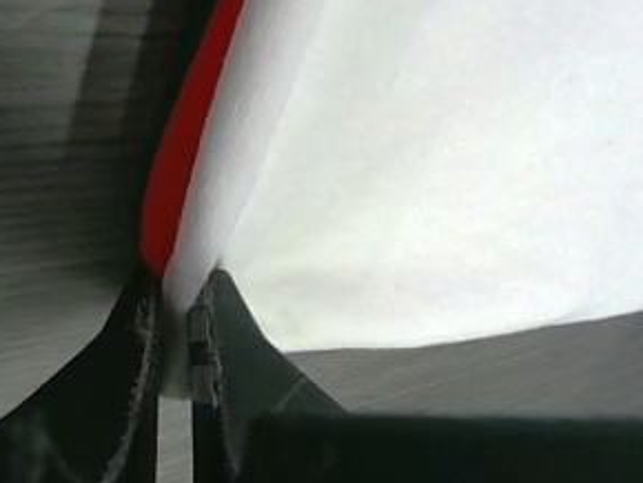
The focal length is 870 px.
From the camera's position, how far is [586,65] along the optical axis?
181 mm

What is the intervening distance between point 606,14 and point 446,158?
0.139ft

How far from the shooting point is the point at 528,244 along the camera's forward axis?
8.27 inches

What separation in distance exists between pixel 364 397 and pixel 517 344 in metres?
0.057

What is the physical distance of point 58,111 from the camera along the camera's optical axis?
4.63 inches

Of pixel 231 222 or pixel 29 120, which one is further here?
pixel 231 222

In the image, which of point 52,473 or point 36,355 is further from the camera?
point 36,355

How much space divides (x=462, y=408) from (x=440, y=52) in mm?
138

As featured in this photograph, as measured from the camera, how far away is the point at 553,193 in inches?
8.02

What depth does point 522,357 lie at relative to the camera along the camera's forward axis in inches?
10.45

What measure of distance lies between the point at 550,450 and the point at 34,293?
4.41 inches

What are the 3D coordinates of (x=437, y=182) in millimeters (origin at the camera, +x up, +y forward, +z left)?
(12, 172, -22)

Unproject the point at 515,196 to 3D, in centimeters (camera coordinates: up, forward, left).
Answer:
(1.0, 19.3, -4.1)

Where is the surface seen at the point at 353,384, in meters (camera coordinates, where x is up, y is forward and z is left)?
(-0.034, 0.214, -0.007)

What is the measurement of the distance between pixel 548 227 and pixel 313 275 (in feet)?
0.235

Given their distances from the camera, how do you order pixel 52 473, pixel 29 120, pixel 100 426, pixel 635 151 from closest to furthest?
pixel 52 473 → pixel 100 426 → pixel 29 120 → pixel 635 151

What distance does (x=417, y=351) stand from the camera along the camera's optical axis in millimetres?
223

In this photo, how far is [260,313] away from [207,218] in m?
0.034

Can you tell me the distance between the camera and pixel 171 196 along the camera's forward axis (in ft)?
0.423

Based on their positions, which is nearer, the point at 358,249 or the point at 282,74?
the point at 282,74

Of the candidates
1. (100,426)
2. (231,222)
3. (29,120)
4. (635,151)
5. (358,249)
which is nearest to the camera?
(100,426)

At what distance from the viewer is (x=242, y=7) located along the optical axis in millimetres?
117

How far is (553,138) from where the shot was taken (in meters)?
0.190
